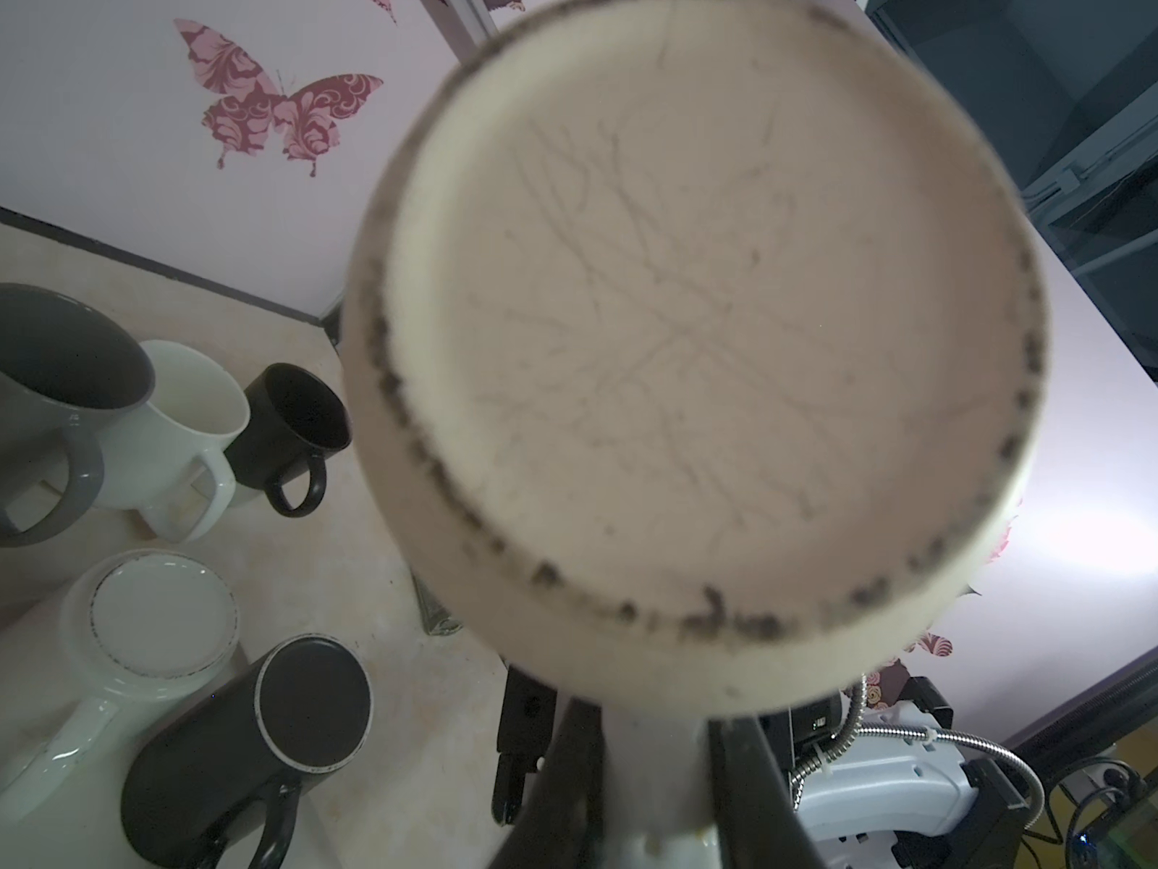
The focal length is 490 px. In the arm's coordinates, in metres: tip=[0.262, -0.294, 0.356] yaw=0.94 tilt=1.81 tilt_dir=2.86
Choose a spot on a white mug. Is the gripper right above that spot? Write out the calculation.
White mug: pixel (162, 447)
Going straight down, the gripper lands: below the picture
Offset right in the picture ≈ -0.210 m
Offset up in the picture ≈ 0.244 m
Picture right, in the arm's axes = (cos(yaw), sin(yaw)) = (cos(0.94), sin(0.94)) = (0.590, 0.808)
Picture up, in the arm's axes = (-sin(yaw), cos(yaw)) = (-0.808, 0.590)
Move = offset right · picture right + offset up · picture up = -0.210 · (0.590, 0.808) + 0.244 · (-0.808, 0.590) = (-0.321, -0.026) m
Target = tip + move = (0.262, -0.294) + (-0.321, -0.026) = (-0.059, -0.320) m
Distance to move = √((-0.321)² + (-0.026)²) = 0.322 m
Lined up (within 0.02 m)? 0.322 ≥ 0.02, so no
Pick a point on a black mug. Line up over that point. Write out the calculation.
Black mug: pixel (292, 436)
Going straight down, the gripper lands: below the picture
Offset right in the picture ≈ -0.188 m
Offset up in the picture ≈ 0.313 m
Picture right, in the arm's axes = (cos(yaw), sin(yaw)) = (cos(0.94), sin(0.94)) = (0.590, 0.808)
Picture up, in the arm's axes = (-sin(yaw), cos(yaw)) = (-0.808, 0.590)
Move = offset right · picture right + offset up · picture up = -0.188 · (0.590, 0.808) + 0.313 · (-0.808, 0.590) = (-0.364, 0.033) m
Target = tip + move = (0.262, -0.294) + (-0.364, 0.033) = (-0.102, -0.261) m
Distance to move = √((-0.364)² + 0.033²) = 0.365 m
Lined up to begin with (within 0.02 m)? 0.365 ≥ 0.02, so no
